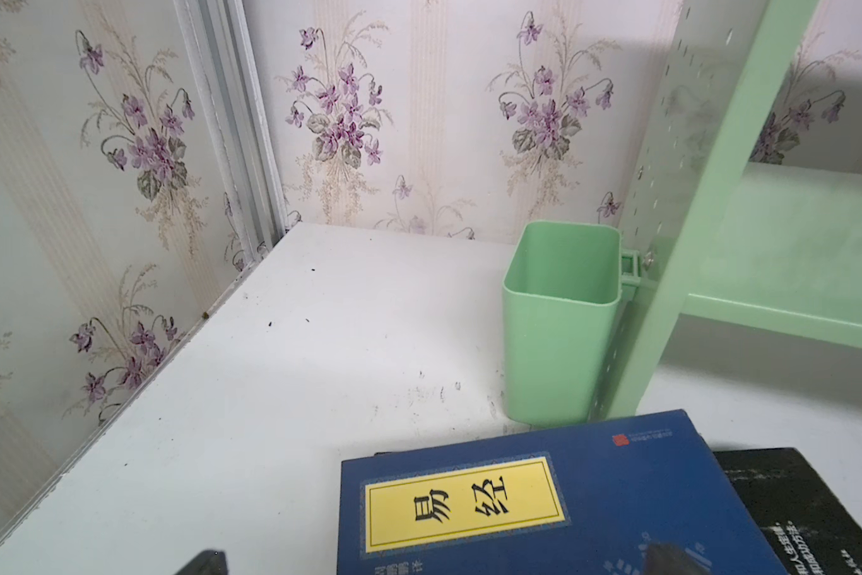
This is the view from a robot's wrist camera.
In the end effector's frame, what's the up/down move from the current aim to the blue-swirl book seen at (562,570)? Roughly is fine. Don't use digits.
down by eighty-three millimetres
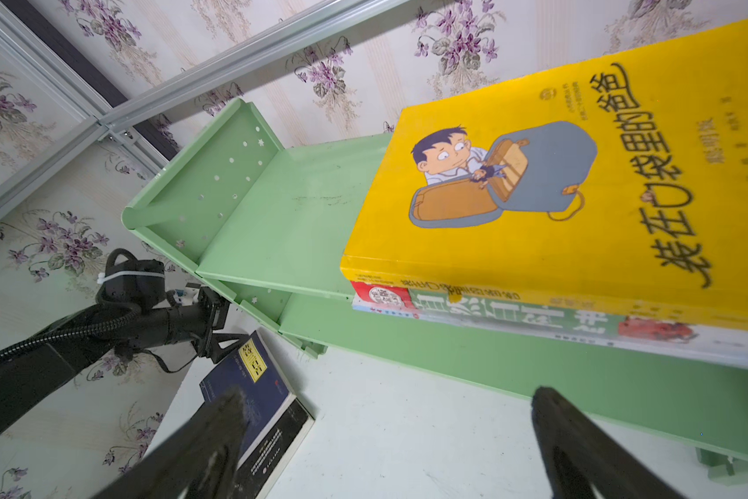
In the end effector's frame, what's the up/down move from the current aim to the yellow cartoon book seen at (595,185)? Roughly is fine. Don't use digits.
up by forty-four millimetres
